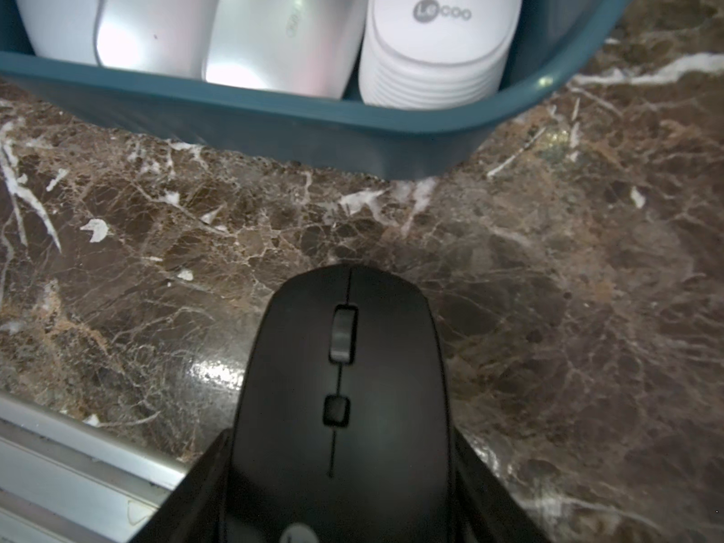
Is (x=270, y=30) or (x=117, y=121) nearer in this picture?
(x=270, y=30)

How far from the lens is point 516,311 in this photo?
0.450ft

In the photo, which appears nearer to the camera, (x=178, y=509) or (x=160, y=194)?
(x=178, y=509)

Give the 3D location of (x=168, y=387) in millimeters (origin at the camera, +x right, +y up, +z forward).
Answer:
(-95, -53, 139)

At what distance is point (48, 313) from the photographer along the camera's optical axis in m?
0.145

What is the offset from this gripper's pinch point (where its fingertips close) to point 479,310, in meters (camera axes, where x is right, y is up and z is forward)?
(0.059, 0.035, 0.043)

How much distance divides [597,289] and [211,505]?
6.13 inches

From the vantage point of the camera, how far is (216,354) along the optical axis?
140 millimetres

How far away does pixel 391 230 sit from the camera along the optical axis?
0.142 meters

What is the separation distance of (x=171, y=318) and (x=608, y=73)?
227 mm

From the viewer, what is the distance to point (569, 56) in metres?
0.076

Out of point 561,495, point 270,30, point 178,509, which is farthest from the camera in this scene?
point 561,495

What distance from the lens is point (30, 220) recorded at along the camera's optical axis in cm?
15.0

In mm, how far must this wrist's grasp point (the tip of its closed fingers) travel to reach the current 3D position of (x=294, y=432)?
32

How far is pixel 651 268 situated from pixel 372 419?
137 millimetres

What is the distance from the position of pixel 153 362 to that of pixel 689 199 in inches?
9.73

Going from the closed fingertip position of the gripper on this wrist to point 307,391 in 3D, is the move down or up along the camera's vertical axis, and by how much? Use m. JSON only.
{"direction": "up", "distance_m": 0.024}

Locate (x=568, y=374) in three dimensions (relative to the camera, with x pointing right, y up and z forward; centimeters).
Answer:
(8.4, -4.0, 13.4)

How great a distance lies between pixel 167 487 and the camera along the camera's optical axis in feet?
0.443

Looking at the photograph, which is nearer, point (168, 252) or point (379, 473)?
point (379, 473)

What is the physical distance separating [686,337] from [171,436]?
8.89 inches

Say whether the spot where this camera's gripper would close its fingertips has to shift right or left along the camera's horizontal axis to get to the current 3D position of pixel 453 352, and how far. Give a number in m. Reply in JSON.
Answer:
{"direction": "right", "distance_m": 0.048}

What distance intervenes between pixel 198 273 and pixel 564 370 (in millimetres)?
169

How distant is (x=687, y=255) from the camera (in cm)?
13.7

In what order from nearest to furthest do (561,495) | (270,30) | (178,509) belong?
(178,509) < (270,30) < (561,495)

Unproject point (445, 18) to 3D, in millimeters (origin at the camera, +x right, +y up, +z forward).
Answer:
(29, 85, 113)

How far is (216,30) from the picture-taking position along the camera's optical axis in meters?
0.108
